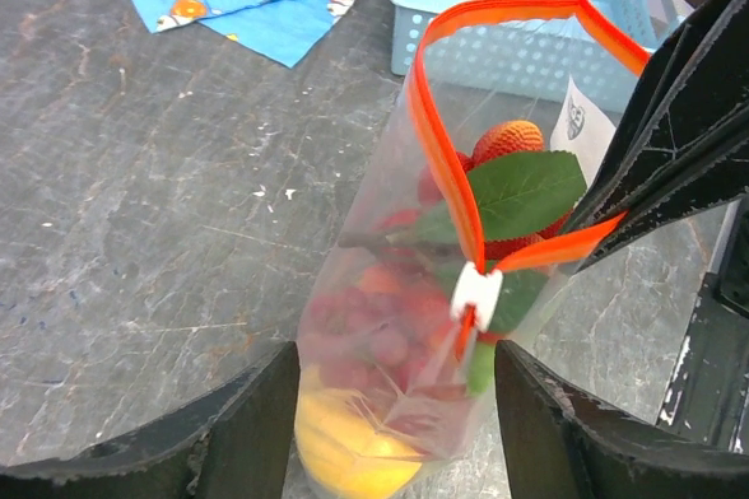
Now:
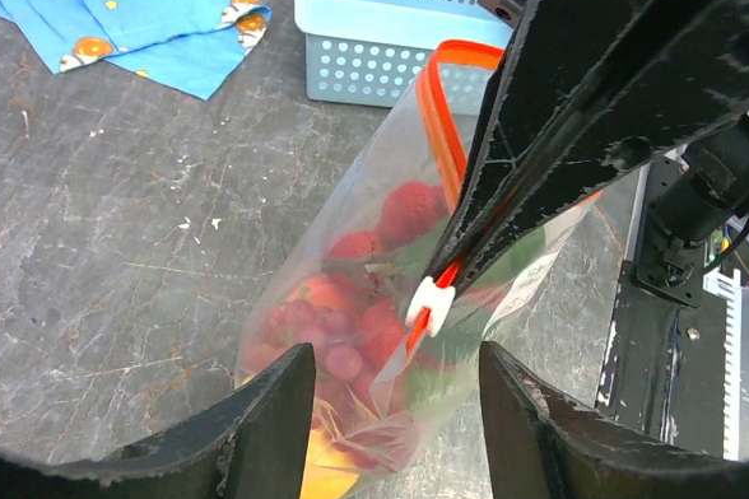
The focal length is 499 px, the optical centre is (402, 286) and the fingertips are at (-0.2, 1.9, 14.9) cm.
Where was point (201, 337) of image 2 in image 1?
[266, 306]
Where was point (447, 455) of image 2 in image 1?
[495, 453]
